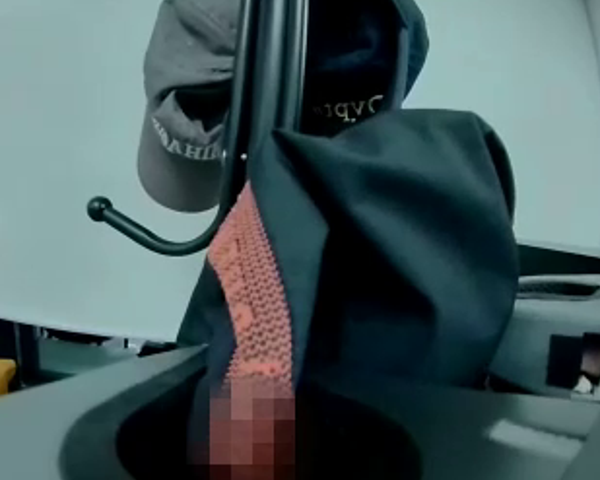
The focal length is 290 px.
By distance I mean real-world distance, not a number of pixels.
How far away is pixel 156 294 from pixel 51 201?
0.27 m

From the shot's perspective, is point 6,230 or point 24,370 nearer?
point 6,230

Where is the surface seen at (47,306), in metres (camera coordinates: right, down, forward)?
(-0.483, 0.147, 0.439)

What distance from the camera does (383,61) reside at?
0.620 ft

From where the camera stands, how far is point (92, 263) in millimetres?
464

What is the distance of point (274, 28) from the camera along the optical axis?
164 mm

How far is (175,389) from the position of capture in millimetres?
77

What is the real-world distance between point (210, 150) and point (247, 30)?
0.10m

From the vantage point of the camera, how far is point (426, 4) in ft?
2.21

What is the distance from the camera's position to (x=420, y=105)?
0.70 m

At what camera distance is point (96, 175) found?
0.44m

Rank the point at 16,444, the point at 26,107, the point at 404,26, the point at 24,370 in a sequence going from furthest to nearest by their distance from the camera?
1. the point at 24,370
2. the point at 26,107
3. the point at 404,26
4. the point at 16,444

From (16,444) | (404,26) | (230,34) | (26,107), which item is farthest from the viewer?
(26,107)

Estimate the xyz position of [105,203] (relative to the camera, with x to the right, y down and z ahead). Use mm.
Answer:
(-153, -27, 198)

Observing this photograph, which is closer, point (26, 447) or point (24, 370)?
point (26, 447)

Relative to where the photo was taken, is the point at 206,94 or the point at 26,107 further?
the point at 26,107

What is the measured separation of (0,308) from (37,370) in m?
0.45

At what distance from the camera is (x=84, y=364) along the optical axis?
32.09 inches

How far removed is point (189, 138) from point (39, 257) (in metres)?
0.48

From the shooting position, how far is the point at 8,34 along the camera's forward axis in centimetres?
30.9

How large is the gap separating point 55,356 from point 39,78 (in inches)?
36.95

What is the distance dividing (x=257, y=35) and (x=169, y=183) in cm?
16.4

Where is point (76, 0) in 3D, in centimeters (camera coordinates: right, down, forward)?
(-42.0, -47.6, 35.4)
